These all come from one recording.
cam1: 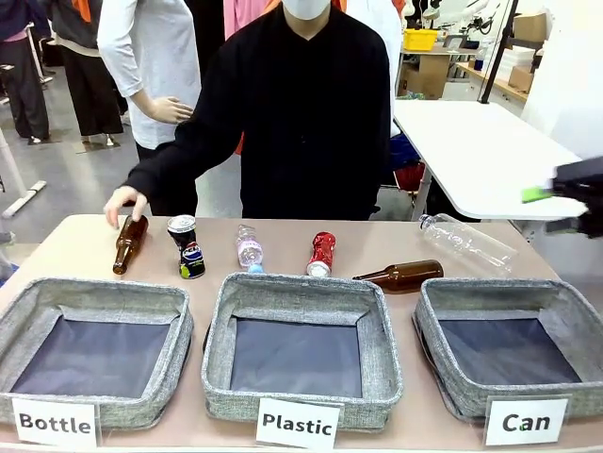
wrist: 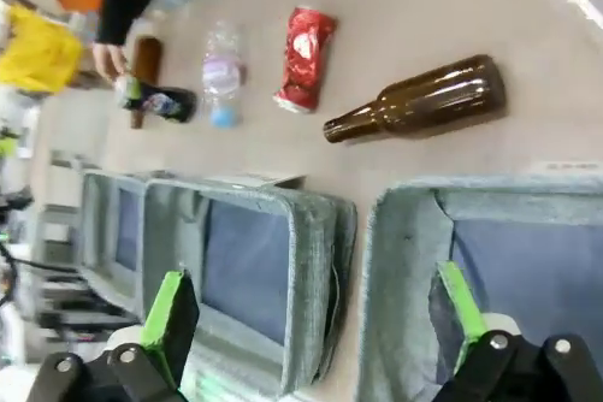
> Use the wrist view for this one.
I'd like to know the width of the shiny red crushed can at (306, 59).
5.2 cm.
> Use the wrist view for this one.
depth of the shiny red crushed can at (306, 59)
51.3 cm.
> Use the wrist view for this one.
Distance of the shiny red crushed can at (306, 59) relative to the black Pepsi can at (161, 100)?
29.9 cm.
